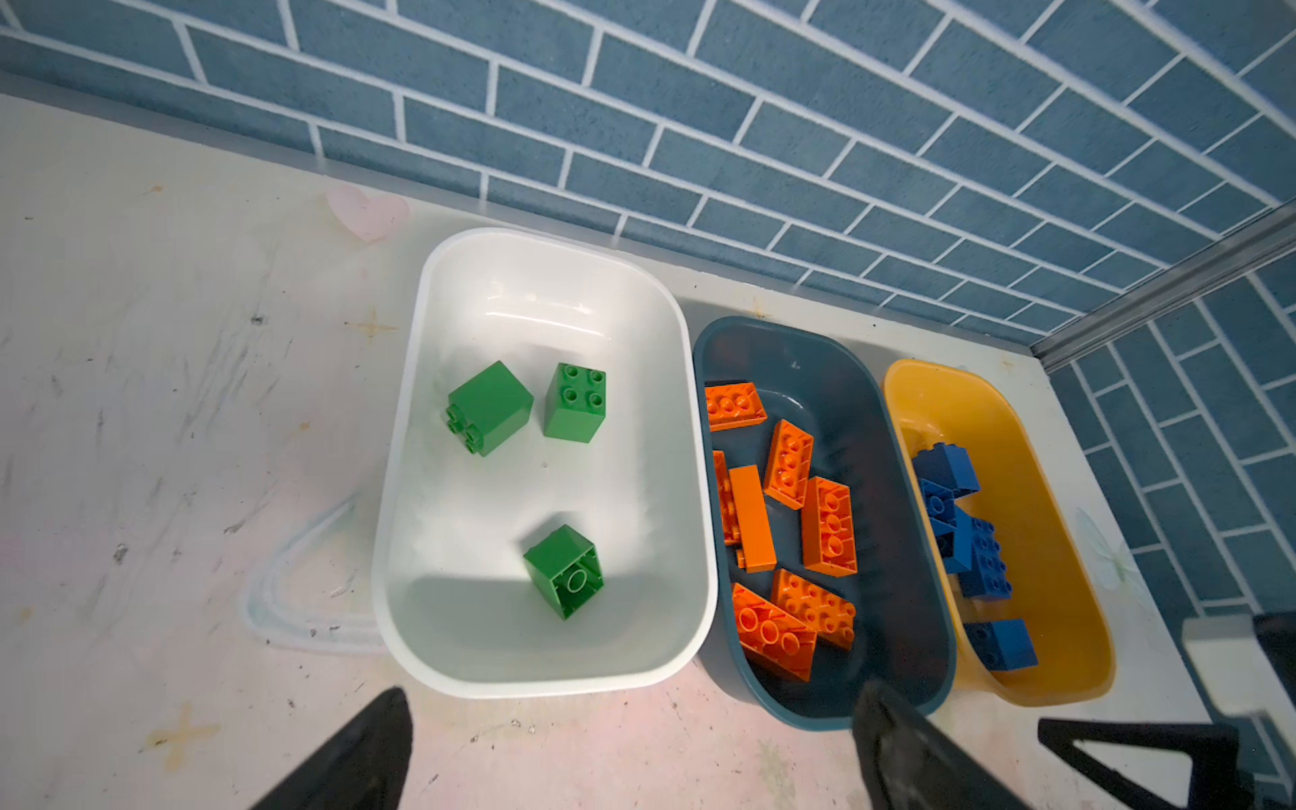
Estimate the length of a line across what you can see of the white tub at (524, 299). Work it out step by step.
True size ≈ 16.4 cm
Edge pixels: (388, 463), (703, 463)
Size in the image = 703 − 388 = 315 px
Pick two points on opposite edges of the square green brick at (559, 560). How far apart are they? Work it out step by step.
True size ≈ 4.3 cm
Edge pixels: (543, 539), (589, 598)
Size in the image = √((589 − 543)² + (598 − 539)²) = 75 px
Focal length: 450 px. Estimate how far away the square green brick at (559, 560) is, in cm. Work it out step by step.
Distance = focal length × true size ÷ size in the image = 450 × 4.3 ÷ 75 = 25.8 cm
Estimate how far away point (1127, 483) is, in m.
0.565
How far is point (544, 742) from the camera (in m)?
0.245
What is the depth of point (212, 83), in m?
0.314
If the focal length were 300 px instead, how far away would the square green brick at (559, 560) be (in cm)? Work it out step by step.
Distance = focal length × true size ÷ size in the image = 300 × 4.3 ÷ 75 = 17.2 cm
